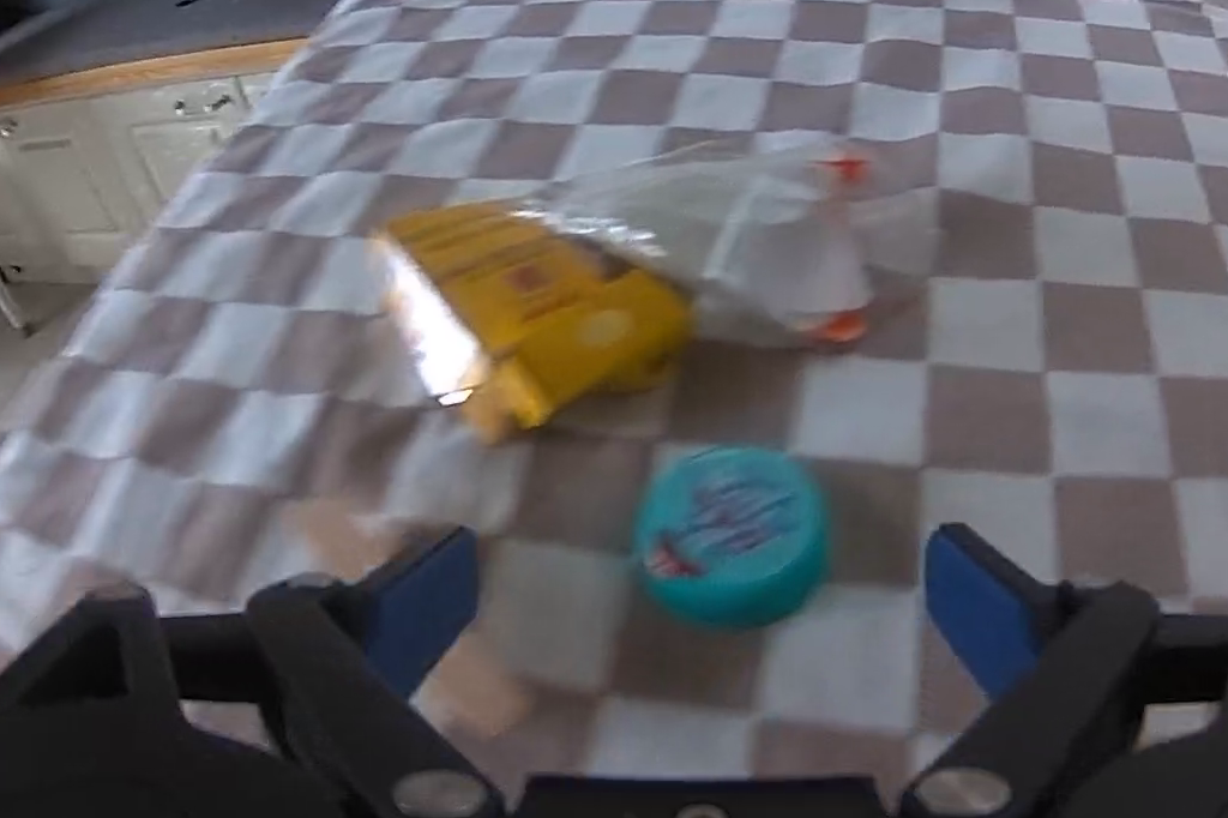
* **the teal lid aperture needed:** 4.8 cm
